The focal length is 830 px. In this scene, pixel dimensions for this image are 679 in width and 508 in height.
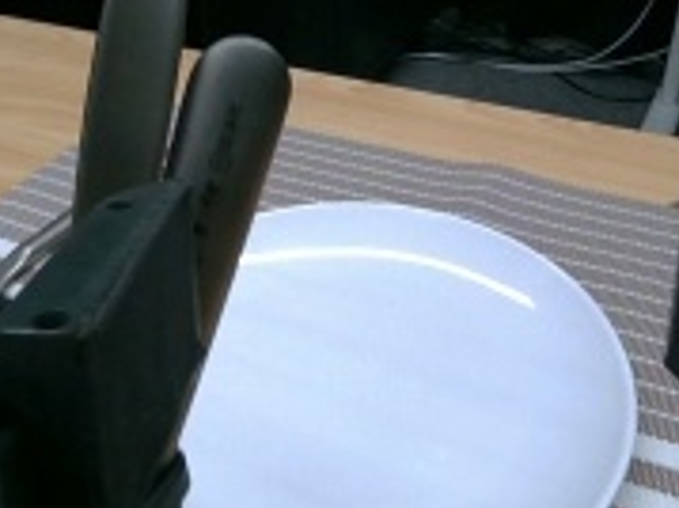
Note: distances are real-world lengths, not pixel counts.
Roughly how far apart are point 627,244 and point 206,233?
306mm

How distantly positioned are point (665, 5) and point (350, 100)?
1597mm

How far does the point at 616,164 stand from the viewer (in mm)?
436

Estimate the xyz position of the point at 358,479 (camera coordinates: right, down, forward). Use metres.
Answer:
(0.007, 0.074, 0.279)

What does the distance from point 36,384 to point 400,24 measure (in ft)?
6.236

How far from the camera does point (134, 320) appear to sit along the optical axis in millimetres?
78

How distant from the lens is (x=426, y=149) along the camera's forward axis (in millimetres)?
456

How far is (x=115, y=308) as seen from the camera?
0.073m

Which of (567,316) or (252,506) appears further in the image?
(567,316)

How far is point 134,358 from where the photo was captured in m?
0.078

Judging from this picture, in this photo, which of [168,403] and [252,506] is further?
[252,506]

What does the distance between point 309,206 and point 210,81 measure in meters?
0.269

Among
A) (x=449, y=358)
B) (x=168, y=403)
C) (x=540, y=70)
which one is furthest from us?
(x=540, y=70)

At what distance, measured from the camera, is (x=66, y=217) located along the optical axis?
41.2cm

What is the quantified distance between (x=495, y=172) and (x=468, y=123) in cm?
5.6

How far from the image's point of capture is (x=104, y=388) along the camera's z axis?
71mm

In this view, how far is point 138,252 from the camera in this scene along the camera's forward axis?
79 mm

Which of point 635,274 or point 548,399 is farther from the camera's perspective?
point 635,274

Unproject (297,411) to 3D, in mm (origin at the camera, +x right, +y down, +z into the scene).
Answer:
(-15, 56, 304)

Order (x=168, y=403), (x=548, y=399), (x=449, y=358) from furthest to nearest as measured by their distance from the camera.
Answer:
(x=449, y=358) → (x=548, y=399) → (x=168, y=403)

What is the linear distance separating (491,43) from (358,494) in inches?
76.29

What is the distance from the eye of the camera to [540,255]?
13.61 inches

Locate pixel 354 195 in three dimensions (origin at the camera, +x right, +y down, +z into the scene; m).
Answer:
(0.008, -0.030, 0.421)
